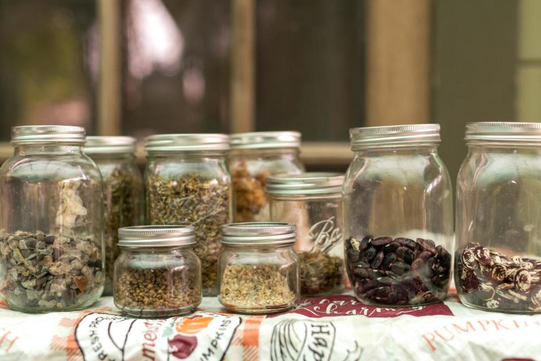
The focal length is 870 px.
- What's the range from the camera to the surface at (370,171)? In mm, please.
- about 864mm
- How far is the silver metal jar lid at (394,135) from the glass mason jar at (398,215)? In mm, please.
- about 79mm
- How far is the glass mason jar at (398,215) from where the picture was taken? In mm, please.
- about 853mm
- how far away is the silver metal jar lid at (394,135) from the camera in this shot
In mm, please.
- about 842mm
